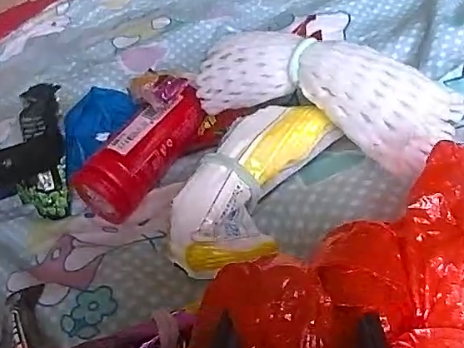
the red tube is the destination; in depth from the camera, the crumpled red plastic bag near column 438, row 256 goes farther
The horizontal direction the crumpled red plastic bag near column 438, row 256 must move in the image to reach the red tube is left.
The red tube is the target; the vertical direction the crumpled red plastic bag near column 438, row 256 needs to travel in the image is up.
